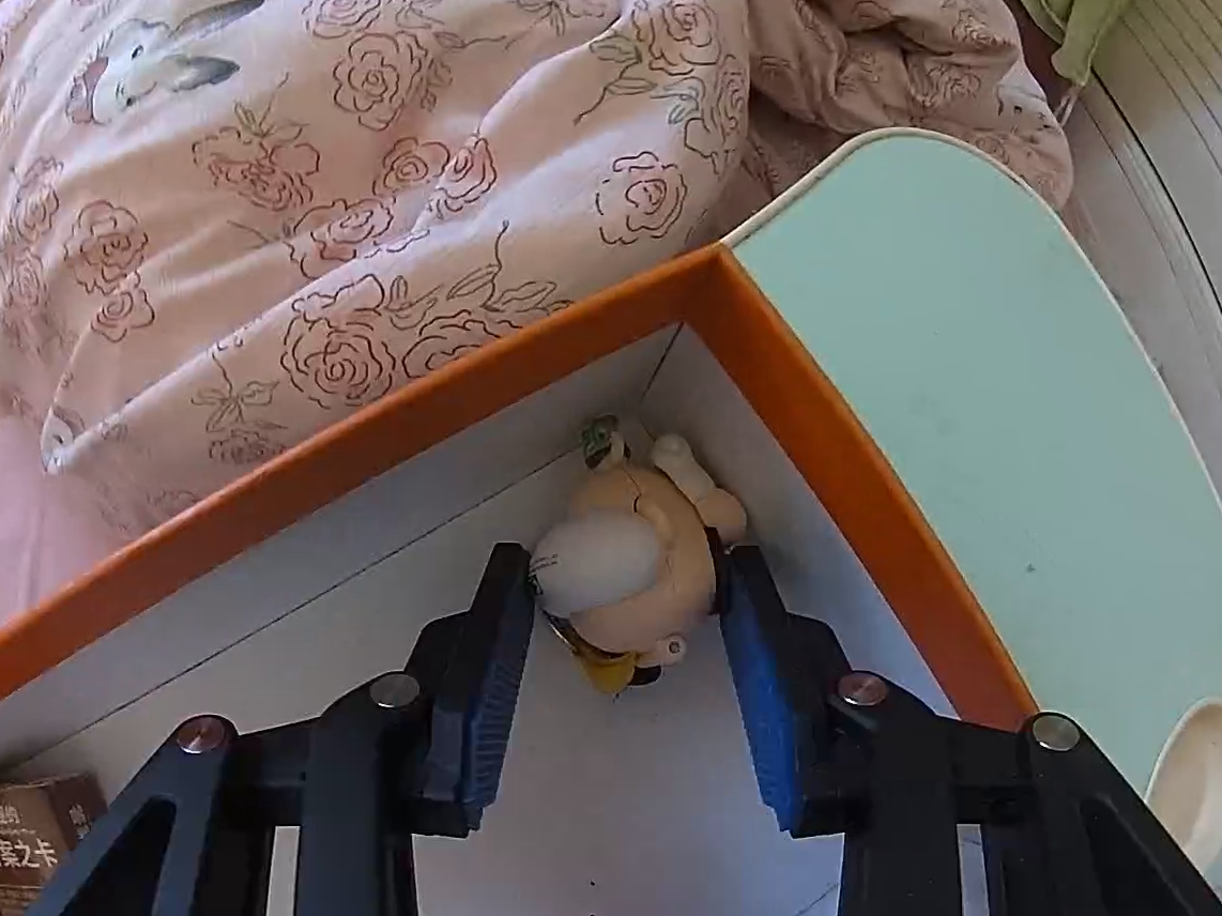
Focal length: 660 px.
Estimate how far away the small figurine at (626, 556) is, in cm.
11.1
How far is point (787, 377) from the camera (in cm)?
8.9
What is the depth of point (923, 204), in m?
0.193
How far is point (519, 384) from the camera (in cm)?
9.7
